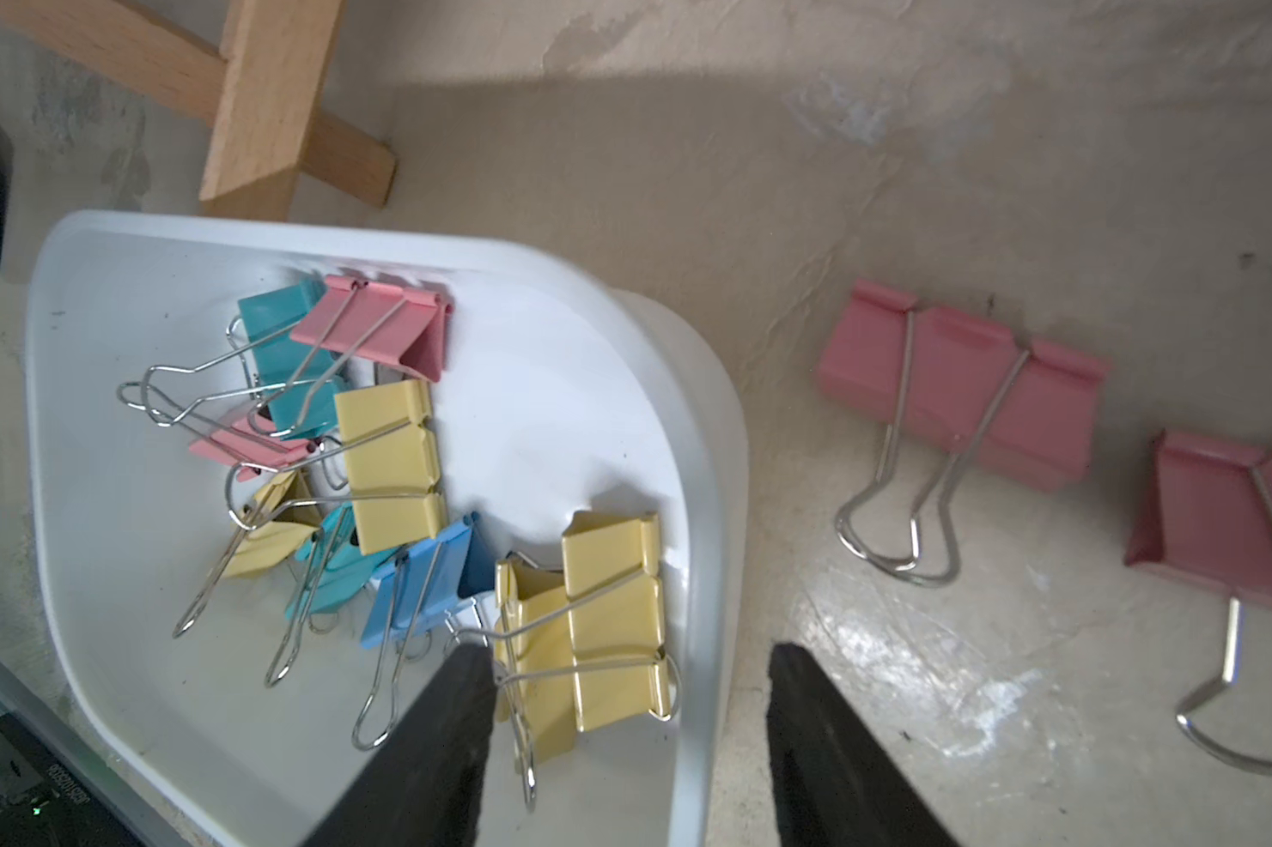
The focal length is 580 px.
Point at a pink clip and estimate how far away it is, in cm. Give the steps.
Location: (407, 342)
Edges: (364, 357), (386, 284)
Apparent size = sqrt((386 - 364)**2 + (357 - 284)**2) = 76 px
Real size ~ 2.5 cm
Depth = focal length * real size / apparent size = 580 * 2.5 / 76 = 19.1 cm
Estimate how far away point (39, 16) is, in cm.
14.0
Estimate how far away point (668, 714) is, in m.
0.170
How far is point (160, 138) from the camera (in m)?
0.268
